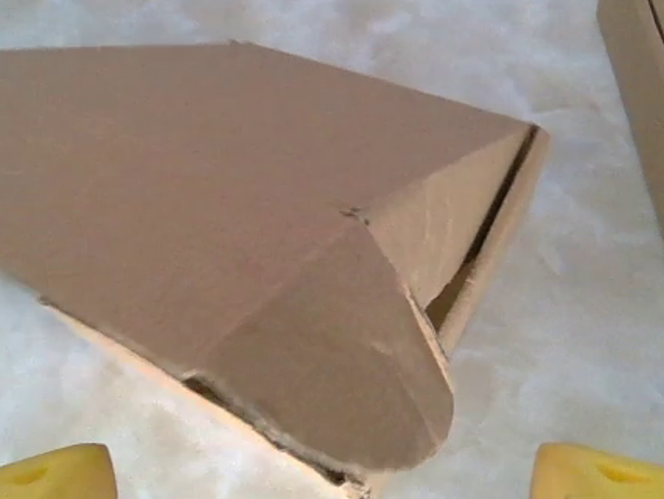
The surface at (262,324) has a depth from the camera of 9.2 cm.
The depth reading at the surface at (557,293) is 25.8 cm.
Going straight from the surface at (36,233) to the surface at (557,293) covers 21.3 cm.
